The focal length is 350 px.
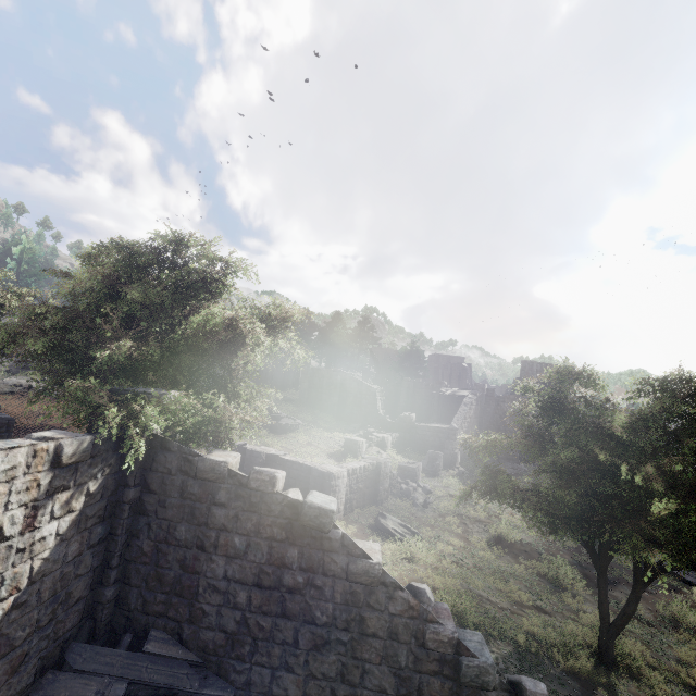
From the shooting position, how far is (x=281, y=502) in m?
7.43

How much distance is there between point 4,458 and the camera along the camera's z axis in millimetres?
5051

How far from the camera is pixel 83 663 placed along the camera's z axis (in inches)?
256

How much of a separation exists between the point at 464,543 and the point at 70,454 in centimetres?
1819

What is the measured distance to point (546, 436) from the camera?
14195mm

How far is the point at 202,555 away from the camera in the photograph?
740 cm

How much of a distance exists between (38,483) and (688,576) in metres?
26.6

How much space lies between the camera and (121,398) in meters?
7.24

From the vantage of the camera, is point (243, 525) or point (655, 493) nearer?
point (243, 525)

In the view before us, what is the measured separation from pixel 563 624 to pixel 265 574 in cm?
1264

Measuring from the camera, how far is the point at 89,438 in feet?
20.9

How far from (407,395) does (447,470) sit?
49.3 feet

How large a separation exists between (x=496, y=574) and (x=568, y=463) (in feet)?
28.1

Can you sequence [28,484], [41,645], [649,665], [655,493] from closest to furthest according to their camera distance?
[28,484] → [41,645] → [655,493] → [649,665]

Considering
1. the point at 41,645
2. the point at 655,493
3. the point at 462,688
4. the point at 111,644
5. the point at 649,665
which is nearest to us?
the point at 41,645

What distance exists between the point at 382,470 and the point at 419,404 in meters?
26.4

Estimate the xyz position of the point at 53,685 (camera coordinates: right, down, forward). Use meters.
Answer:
(-5.20, 5.97, 6.16)

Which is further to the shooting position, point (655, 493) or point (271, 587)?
point (655, 493)

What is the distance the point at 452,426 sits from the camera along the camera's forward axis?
111ft

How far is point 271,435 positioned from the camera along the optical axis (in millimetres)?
26719

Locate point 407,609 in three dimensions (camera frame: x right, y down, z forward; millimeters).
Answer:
(1196, 5276, 7020)

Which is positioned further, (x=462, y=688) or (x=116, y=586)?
(x=116, y=586)

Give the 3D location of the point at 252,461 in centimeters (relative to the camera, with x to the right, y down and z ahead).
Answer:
(-540, 644, 1973)
